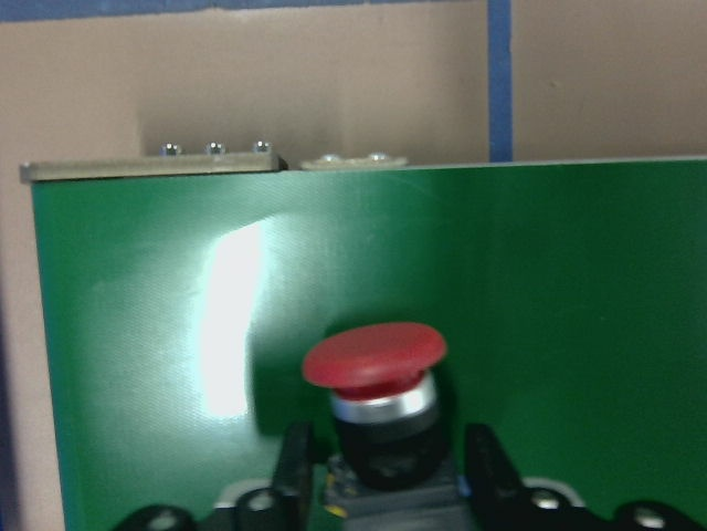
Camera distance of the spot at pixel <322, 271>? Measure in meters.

About 0.159 meters

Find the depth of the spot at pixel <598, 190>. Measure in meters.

About 0.155 meters

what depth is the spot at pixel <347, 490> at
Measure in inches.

About 5.5 inches

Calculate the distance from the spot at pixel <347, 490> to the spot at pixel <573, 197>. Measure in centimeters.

About 10.8 centimeters

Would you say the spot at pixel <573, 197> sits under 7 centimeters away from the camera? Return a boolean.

False

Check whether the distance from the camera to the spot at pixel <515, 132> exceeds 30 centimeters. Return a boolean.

False

